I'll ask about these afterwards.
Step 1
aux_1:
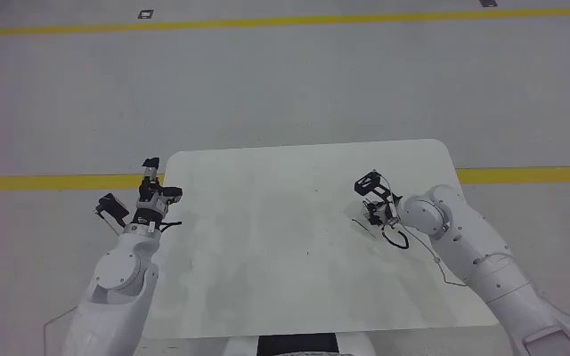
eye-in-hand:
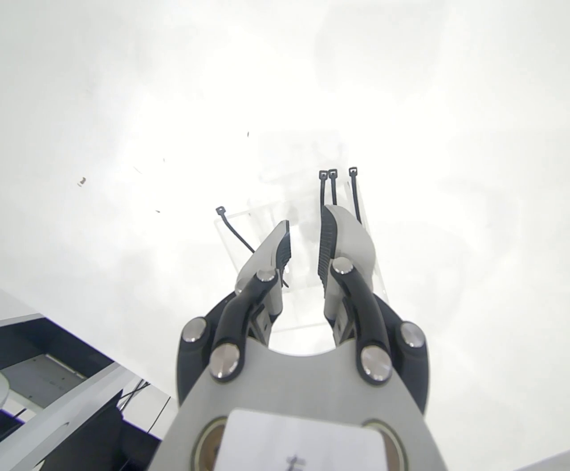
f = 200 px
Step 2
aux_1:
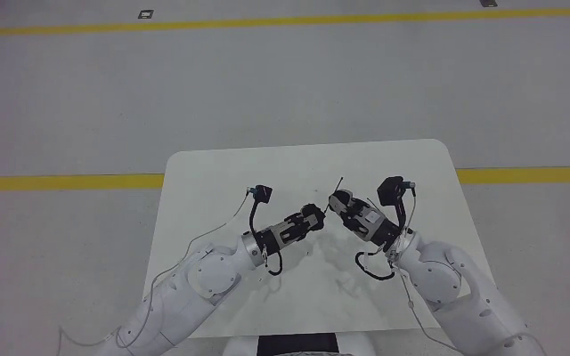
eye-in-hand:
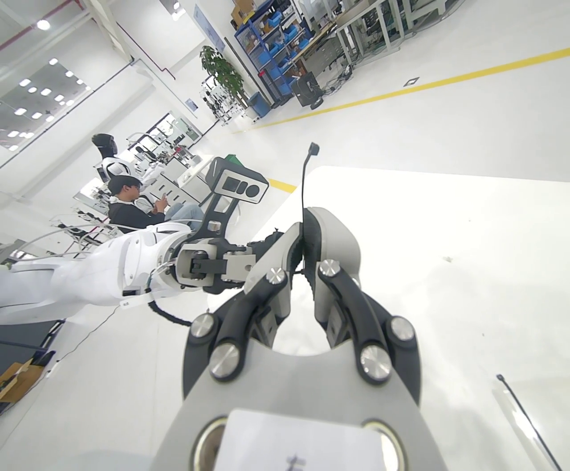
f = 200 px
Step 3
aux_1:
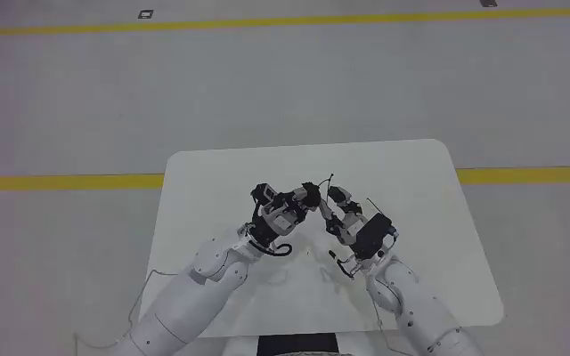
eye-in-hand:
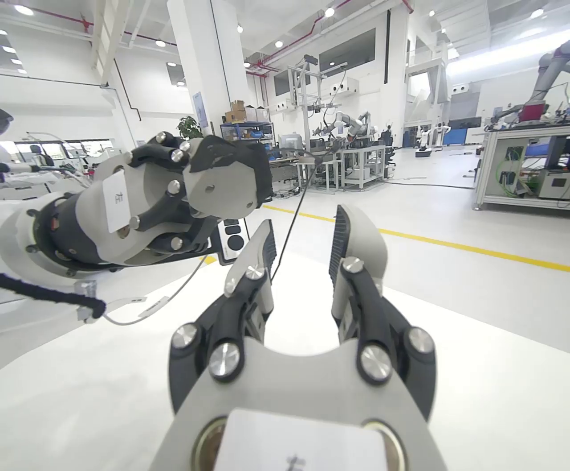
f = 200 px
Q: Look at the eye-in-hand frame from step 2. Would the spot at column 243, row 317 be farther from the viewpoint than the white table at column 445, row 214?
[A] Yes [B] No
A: [B] No
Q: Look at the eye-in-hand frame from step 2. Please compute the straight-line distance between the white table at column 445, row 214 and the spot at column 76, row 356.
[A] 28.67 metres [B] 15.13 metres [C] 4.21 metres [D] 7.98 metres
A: [C] 4.21 metres
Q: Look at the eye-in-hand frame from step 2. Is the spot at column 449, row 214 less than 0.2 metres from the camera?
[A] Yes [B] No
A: [B] No
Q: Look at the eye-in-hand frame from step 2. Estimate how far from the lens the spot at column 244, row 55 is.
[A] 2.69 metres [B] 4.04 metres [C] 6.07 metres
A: [B] 4.04 metres
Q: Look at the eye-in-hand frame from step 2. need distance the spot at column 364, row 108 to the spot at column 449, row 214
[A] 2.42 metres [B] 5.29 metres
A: [A] 2.42 metres
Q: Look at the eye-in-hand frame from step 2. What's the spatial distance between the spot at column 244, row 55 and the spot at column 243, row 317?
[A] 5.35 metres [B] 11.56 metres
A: [A] 5.35 metres
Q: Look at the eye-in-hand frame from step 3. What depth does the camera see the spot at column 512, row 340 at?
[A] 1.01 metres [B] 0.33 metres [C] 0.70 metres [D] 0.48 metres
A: [B] 0.33 metres
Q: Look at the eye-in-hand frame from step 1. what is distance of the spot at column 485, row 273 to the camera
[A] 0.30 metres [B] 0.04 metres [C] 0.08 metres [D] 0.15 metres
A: [D] 0.15 metres
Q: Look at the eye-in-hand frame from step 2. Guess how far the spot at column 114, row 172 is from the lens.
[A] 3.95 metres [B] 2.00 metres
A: [B] 2.00 metres
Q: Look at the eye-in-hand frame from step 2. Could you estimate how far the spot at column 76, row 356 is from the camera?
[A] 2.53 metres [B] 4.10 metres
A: [A] 2.53 metres
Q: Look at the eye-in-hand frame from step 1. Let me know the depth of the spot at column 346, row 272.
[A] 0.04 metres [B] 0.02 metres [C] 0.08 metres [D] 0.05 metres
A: [C] 0.08 metres
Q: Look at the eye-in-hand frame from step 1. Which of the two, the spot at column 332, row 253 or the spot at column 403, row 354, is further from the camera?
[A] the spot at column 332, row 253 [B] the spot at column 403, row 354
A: [A] the spot at column 332, row 253
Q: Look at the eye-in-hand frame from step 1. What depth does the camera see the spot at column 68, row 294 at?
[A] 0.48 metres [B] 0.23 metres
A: [B] 0.23 metres
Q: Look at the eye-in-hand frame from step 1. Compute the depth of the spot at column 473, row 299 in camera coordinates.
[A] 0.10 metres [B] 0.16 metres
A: [B] 0.16 metres
